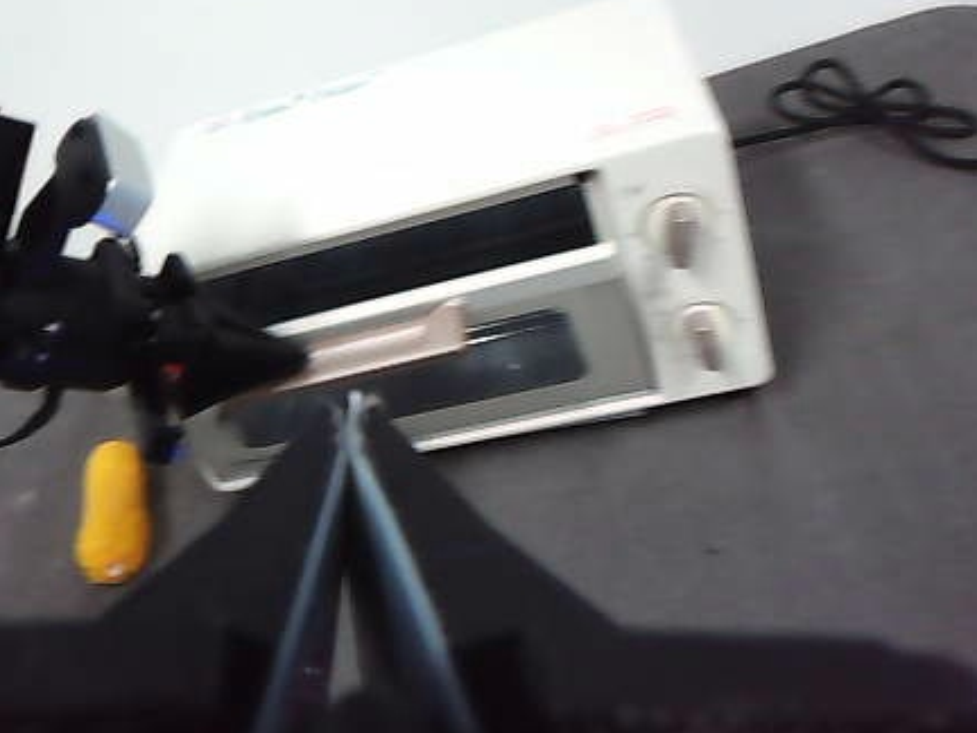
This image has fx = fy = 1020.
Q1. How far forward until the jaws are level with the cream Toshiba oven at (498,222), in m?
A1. 0.406

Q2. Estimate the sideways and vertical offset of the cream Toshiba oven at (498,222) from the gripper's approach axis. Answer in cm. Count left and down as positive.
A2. -7.6, 12.2

